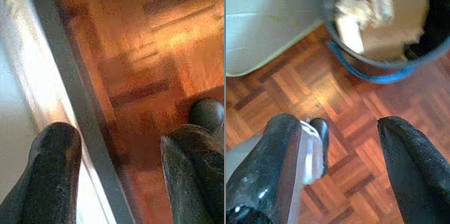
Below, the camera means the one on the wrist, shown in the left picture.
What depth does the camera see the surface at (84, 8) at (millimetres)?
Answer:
654 mm
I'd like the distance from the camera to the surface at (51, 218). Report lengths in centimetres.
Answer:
6 cm
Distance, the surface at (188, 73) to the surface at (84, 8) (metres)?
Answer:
0.26 m
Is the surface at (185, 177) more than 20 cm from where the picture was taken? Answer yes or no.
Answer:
No
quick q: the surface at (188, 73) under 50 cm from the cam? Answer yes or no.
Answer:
No
